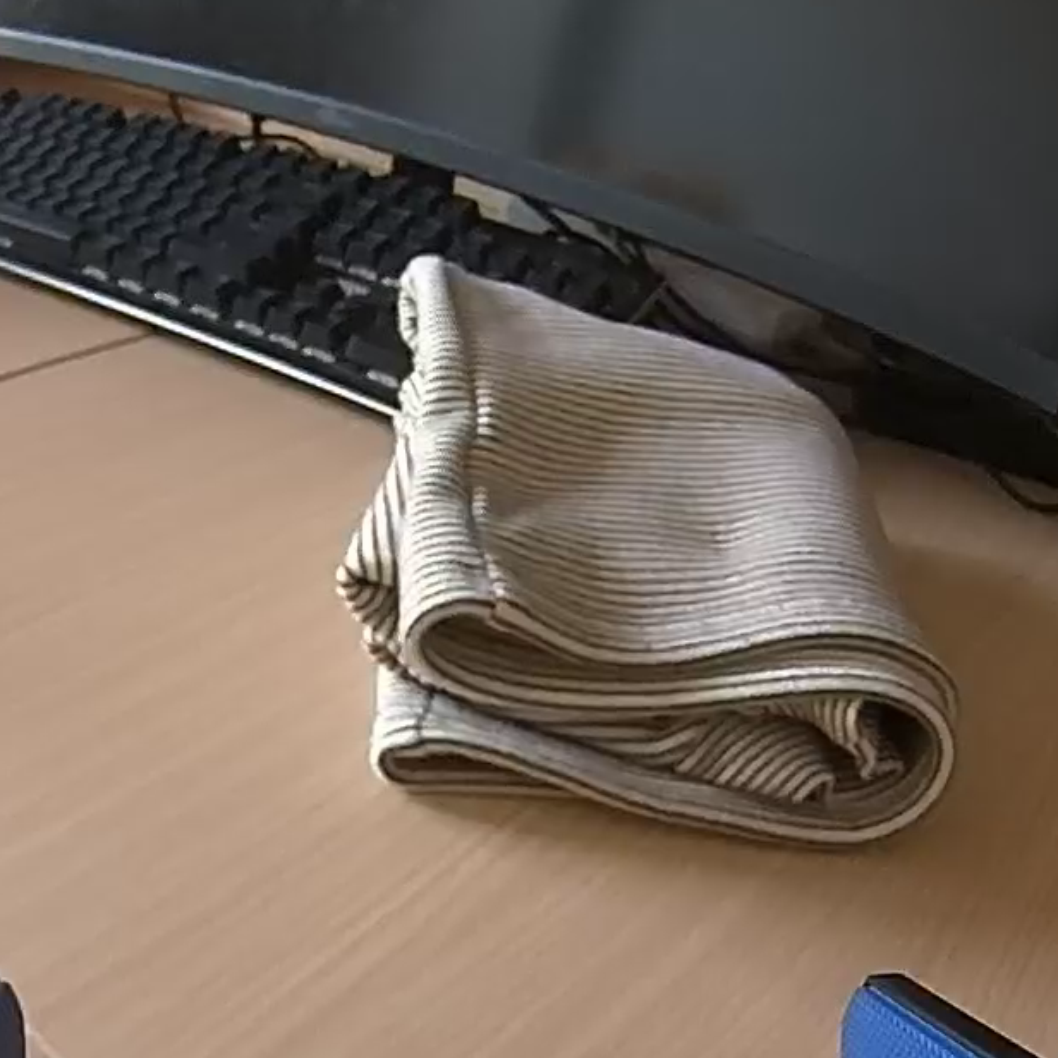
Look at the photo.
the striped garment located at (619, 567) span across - 149 mm
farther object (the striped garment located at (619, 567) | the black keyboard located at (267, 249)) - the black keyboard
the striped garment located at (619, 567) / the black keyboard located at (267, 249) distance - 283 mm
